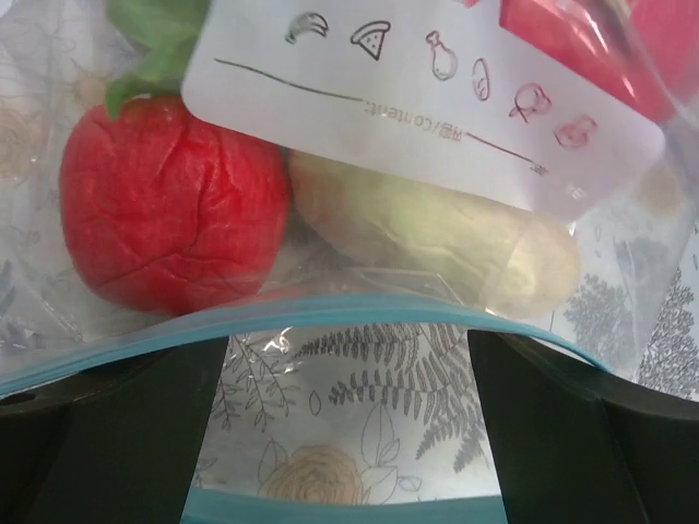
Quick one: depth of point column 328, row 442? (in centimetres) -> 16.8 cm.
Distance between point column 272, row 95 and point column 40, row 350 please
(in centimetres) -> 11.8 cm.
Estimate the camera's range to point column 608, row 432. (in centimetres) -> 6.8 cm.
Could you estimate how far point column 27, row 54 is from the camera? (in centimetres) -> 15.7 cm.
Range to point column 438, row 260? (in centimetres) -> 13.6 cm.
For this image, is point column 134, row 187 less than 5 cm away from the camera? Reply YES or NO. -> NO.
